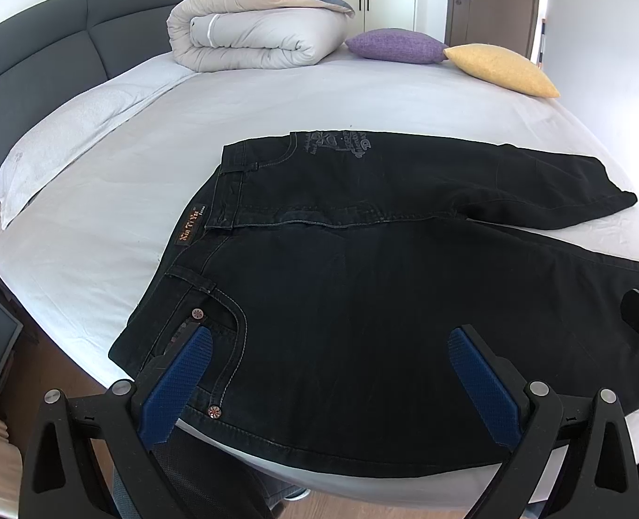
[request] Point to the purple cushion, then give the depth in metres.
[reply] (395, 46), 0.793 m
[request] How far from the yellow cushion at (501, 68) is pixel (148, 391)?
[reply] 1.046 m
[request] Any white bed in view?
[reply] yes
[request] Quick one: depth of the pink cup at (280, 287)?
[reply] I can't find the pink cup in this picture.
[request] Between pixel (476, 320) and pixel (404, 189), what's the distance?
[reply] 0.164 m
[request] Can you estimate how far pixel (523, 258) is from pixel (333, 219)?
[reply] 0.196 m
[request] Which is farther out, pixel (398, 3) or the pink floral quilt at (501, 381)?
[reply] I can't tell, because I don't see any pink floral quilt.
